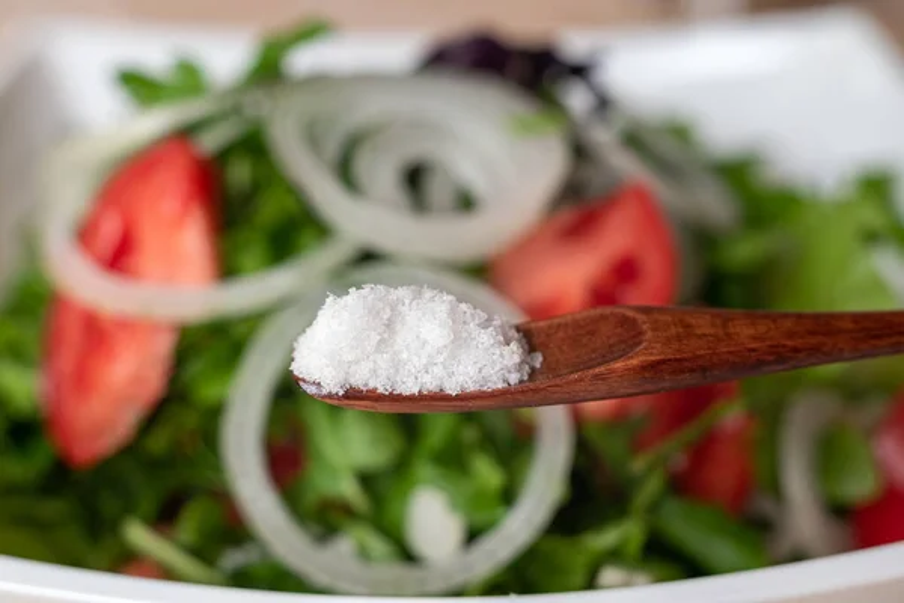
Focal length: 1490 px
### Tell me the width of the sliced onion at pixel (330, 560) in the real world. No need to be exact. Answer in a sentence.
From the image, the width of the sliced onion at pixel (330, 560) is estimated at 54 millimetres.

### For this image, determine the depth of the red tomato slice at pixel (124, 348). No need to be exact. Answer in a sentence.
The camera is separated from the red tomato slice at pixel (124, 348) by 258 millimetres.

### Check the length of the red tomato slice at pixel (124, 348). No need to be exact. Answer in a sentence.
The overall length of the red tomato slice at pixel (124, 348) works out to 61 millimetres.

